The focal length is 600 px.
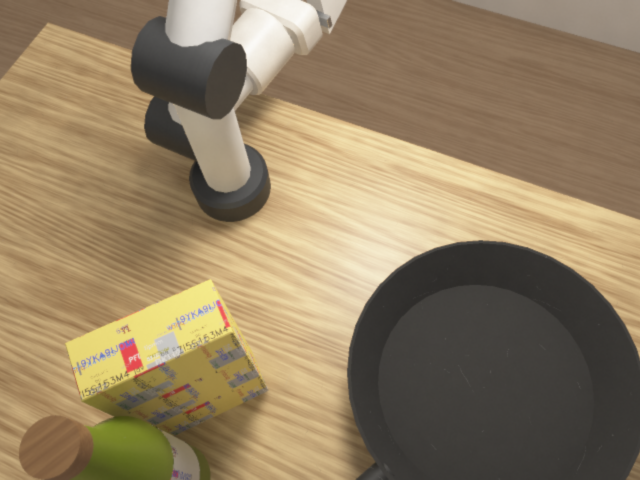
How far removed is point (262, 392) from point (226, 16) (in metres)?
0.310

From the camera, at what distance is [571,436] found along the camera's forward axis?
0.502 m

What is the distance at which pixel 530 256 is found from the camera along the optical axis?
535mm

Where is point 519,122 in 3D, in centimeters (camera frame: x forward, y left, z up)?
(158.3, -52.6, 31.0)

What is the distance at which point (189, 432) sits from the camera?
52.4cm

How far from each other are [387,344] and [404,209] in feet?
0.467

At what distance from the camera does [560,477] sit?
0.489 metres

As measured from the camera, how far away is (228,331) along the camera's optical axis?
0.377m

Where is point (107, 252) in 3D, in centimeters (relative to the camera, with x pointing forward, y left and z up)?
(60.4, 21.1, -1.2)

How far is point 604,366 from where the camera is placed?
512mm

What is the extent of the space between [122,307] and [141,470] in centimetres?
24.0

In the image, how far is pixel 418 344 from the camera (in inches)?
21.38

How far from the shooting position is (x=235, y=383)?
1.549 ft

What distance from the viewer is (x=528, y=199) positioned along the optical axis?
605 millimetres

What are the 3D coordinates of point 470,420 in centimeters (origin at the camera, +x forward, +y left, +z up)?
(51.2, -12.8, -15.4)

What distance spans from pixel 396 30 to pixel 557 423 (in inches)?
57.07

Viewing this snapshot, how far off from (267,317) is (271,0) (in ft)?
1.029

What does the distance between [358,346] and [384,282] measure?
6.0 centimetres
